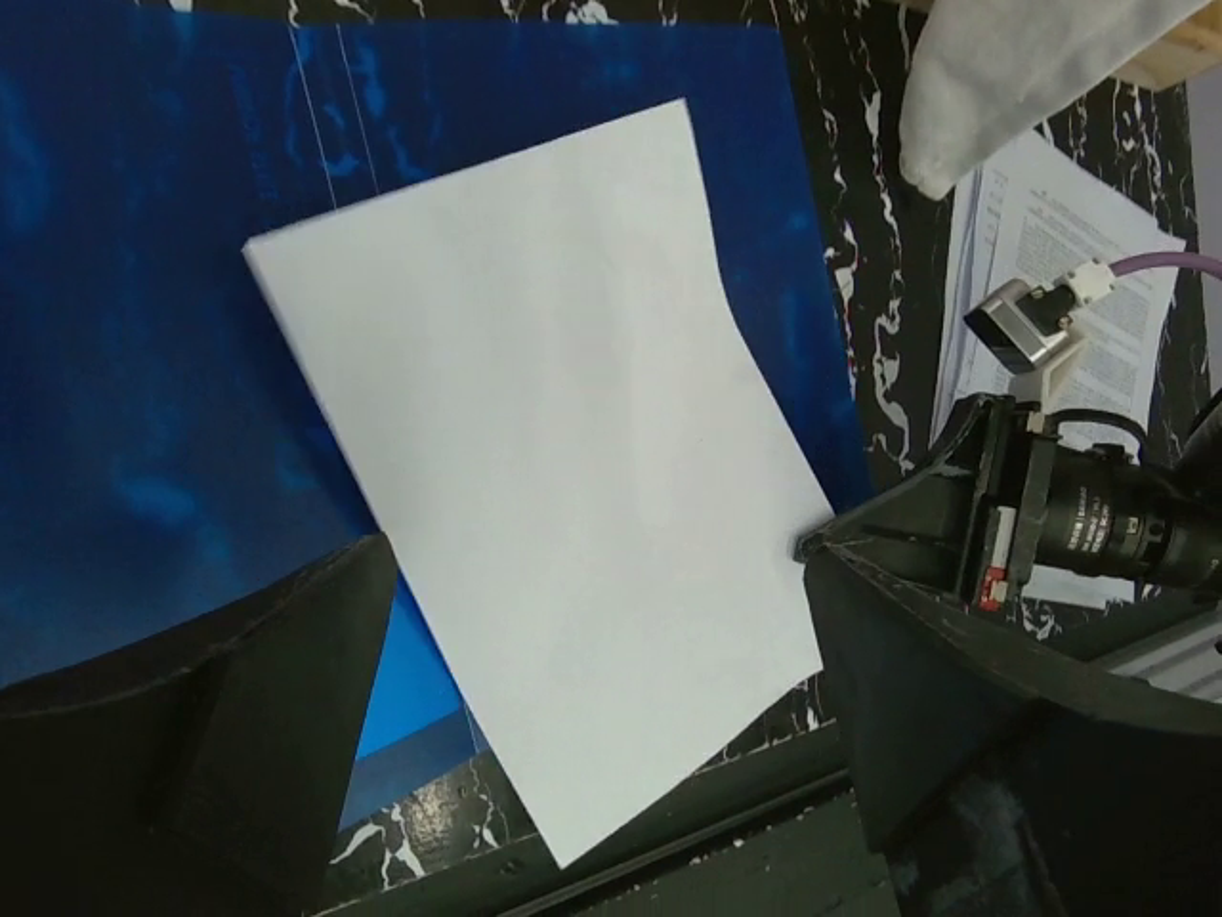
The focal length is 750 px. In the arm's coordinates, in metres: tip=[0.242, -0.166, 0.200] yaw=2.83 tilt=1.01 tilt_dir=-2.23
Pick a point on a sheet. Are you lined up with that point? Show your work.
Sheet: at (583, 472)
Going straight down, the gripper lands at: (404, 531)
Error right in the picture ≈ 0.083 m
Error up in the picture ≈ 0.027 m
Picture right, in the arm's axes = (cos(yaw), sin(yaw)) = (cos(2.83), sin(2.83)) = (-0.952, 0.307)
Picture up, in the arm's axes = (-sin(yaw), cos(yaw)) = (-0.307, -0.952)
Move = error right × picture right + error up × picture up = 0.083 × (-0.952, 0.307) + 0.027 × (-0.307, -0.952) = (-0.087, 0.000) m
Target = tip + move = (0.242, -0.166) + (-0.087, 0.000) = (0.155, -0.166) m
Distance to move = √((-0.087)² + 0.000²) = 0.087 m
Lined up (within 0.02 m)? 0.087 ≥ 0.02, so no
